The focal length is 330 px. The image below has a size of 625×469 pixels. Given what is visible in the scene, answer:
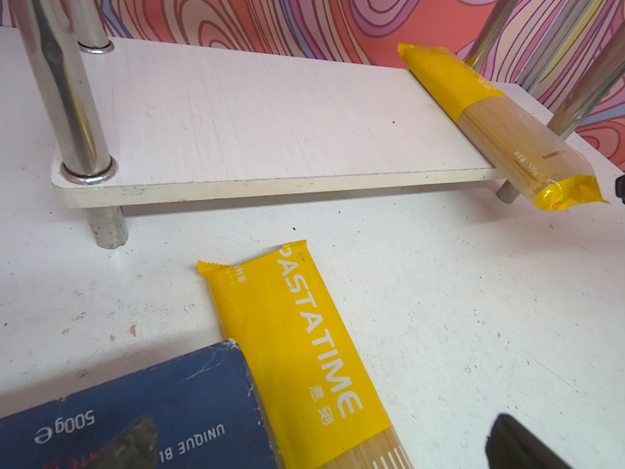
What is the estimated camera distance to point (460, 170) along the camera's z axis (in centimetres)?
33.3

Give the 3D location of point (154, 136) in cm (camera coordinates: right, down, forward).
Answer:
(-11.7, -6.8, 25.6)

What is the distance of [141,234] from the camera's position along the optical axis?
276 millimetres

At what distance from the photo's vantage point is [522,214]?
42.9cm

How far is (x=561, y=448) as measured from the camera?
0.24 meters

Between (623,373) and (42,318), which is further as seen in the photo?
(623,373)

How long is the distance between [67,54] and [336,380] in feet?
0.72

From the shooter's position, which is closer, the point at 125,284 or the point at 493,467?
the point at 493,467

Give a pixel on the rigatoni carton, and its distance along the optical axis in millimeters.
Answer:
[192,409], 139 millimeters

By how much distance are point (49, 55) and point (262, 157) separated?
137 mm

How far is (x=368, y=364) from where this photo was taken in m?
0.25

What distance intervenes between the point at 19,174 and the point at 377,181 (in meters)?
0.30

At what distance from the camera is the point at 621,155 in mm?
653

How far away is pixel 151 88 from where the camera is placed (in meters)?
0.29

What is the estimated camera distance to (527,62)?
78.6 centimetres

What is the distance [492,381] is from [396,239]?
5.75 inches

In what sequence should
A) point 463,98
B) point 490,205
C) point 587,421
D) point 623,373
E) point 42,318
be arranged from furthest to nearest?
point 490,205 > point 463,98 > point 623,373 > point 587,421 > point 42,318

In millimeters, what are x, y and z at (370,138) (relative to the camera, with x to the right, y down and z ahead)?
(58, -88, 328)
